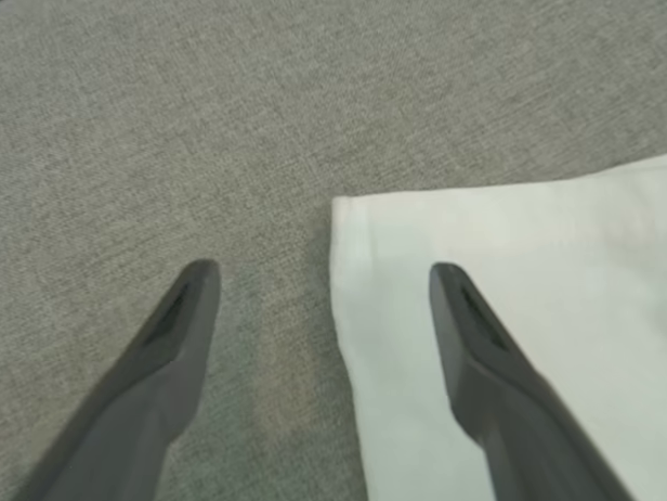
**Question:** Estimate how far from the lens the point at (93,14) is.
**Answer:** About 16.2 centimeters.

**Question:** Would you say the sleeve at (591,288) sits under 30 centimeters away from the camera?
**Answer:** Yes.

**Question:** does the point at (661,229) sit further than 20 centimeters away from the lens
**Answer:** No.

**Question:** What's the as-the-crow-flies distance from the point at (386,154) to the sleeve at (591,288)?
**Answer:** About 6.5 centimeters.

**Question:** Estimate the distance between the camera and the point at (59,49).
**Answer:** About 15.8 centimeters.

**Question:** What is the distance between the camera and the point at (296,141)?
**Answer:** About 15.1 centimeters.

